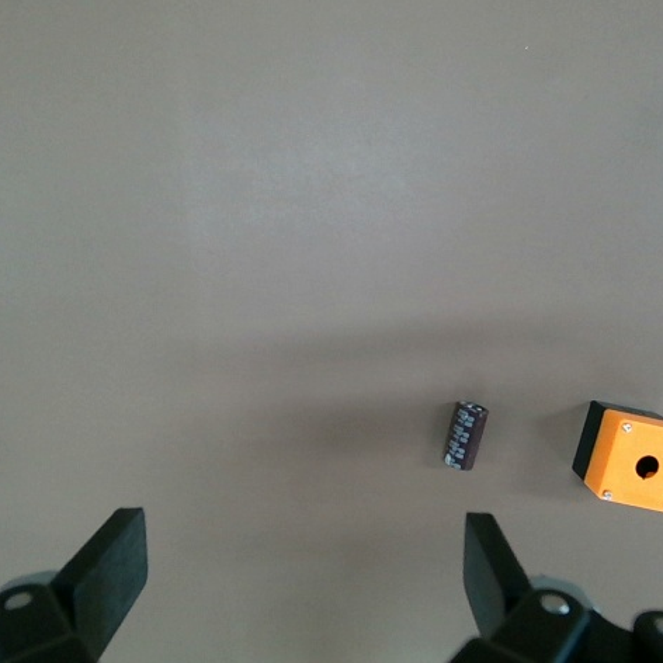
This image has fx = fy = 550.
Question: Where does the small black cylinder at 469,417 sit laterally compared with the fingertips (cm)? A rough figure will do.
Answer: right 13 cm

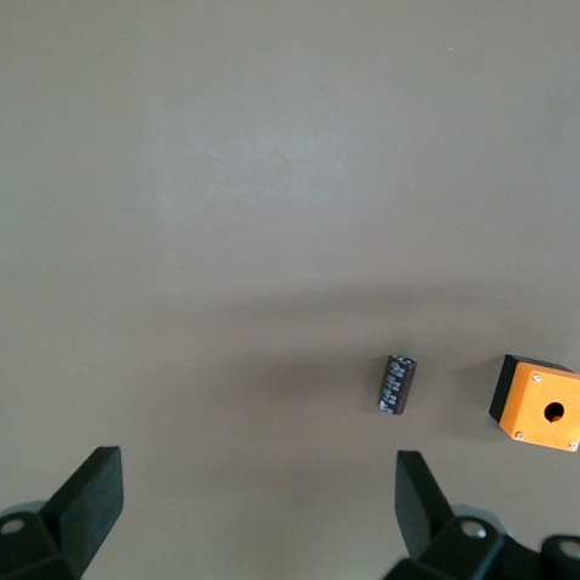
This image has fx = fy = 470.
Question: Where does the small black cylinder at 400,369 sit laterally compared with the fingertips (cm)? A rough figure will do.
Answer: right 13 cm

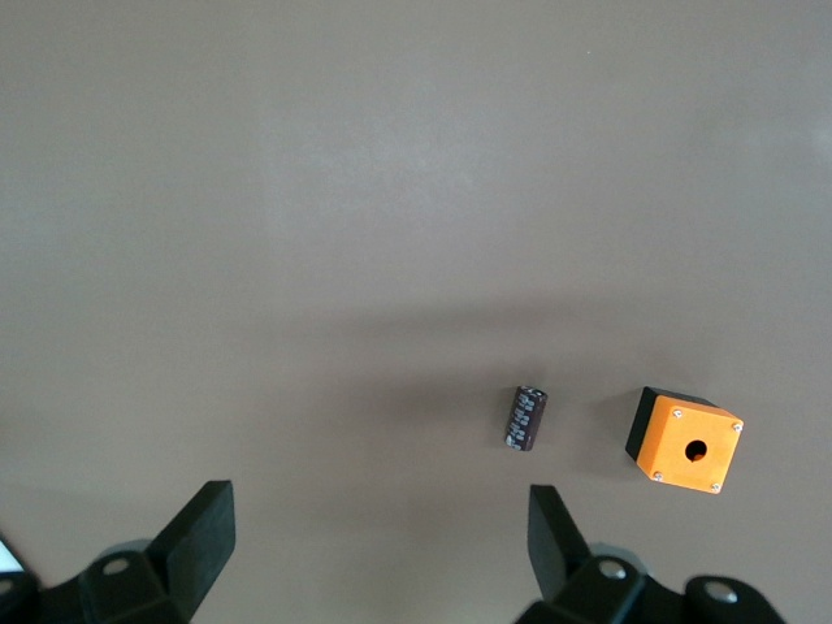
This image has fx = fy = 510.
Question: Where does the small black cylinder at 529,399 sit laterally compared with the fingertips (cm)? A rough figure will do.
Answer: right 13 cm

